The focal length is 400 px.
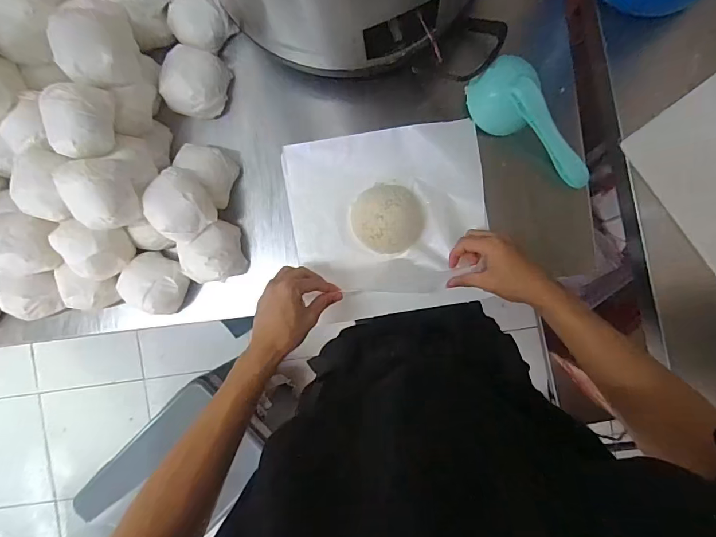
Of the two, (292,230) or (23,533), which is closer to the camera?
(292,230)

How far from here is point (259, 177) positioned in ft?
1.926

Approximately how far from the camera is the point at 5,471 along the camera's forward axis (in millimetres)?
1682

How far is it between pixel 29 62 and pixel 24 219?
0.703ft

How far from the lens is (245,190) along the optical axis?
0.592 meters

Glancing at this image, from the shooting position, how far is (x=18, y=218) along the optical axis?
1.747 ft

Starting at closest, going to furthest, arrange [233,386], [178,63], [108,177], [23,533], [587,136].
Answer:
[233,386] → [108,177] → [178,63] → [587,136] → [23,533]

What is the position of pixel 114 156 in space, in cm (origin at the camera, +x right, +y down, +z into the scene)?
(-29.0, -13.4, 49.3)

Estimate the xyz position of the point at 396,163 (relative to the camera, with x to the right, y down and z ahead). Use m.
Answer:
(0.054, -0.145, 0.551)

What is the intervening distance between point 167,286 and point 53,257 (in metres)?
0.157

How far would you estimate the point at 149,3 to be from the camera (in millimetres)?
519

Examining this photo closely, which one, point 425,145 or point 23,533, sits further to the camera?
point 23,533

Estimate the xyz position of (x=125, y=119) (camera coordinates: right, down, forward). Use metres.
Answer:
(-0.289, -0.186, 0.513)

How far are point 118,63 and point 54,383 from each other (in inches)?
61.19

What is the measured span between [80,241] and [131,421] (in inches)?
50.50

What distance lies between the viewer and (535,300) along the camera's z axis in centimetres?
44.9

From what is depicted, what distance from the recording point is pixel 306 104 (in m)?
0.584

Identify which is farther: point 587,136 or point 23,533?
point 23,533

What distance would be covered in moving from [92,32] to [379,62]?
33.3cm

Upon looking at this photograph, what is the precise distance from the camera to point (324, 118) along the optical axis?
0.596 m

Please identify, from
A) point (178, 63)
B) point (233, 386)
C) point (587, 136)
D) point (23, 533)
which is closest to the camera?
point (233, 386)

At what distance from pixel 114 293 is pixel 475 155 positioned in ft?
1.738

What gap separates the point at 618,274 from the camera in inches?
22.92
